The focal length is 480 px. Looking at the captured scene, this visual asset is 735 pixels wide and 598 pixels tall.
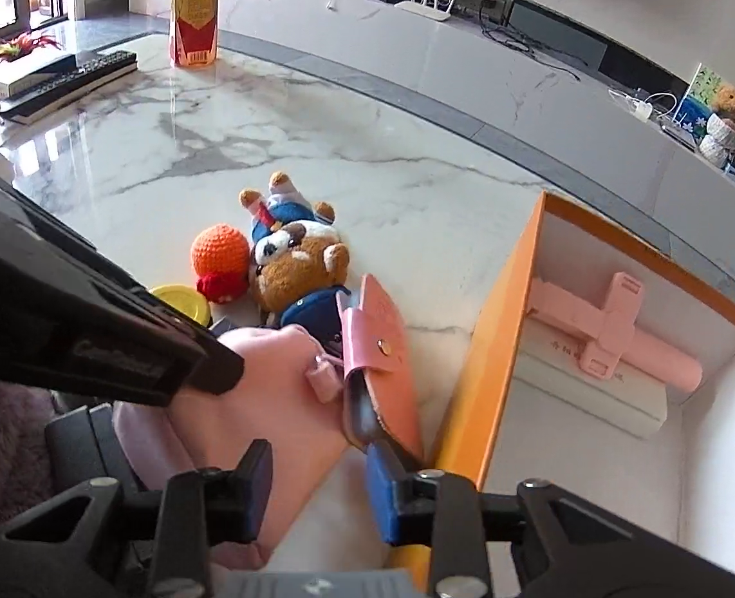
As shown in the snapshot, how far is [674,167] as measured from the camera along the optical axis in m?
1.40

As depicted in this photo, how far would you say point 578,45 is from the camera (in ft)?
5.22

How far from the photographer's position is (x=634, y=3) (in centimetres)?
132.0

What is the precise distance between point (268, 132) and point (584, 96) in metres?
1.37

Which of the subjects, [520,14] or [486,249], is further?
[520,14]

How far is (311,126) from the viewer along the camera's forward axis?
53.6 centimetres

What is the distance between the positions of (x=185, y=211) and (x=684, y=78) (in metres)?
1.84

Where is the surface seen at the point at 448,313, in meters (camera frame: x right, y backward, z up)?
(0.063, -0.372, -0.011)

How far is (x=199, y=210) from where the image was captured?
39.4 cm

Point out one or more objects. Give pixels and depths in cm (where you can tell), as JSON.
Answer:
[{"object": "drink bottle", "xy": [195, 19], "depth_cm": 56.3}, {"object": "keyboard", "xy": [73, 77], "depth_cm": 49.9}, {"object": "box", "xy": [497, 354]}]

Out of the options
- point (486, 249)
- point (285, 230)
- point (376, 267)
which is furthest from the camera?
point (486, 249)

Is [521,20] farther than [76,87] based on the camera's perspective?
Yes

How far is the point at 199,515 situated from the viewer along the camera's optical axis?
7.0 cm

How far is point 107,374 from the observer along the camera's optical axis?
8.9 cm

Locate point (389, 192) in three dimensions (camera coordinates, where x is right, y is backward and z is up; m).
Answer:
(0.022, -0.468, 0.104)

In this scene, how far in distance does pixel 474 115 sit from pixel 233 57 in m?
1.23

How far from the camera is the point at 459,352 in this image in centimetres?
34.6

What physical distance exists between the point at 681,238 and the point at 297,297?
68.44 inches
